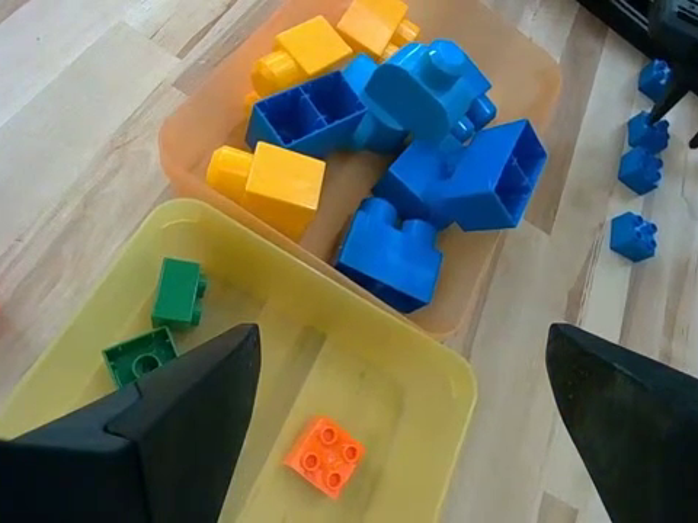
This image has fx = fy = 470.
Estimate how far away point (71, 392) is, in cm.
23.9
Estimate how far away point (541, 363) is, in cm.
35.0
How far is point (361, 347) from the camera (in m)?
0.289
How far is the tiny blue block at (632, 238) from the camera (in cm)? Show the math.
Real size ≈ 3.6 cm
Edge pixels: (623, 256), (642, 219)
Size in pixels = √((642 - 623)² + (256 - 219)²) = 42 px
Distance from the camera = focal length · real size / size in pixels = 470 · 3.6 / 42 = 40.3 cm
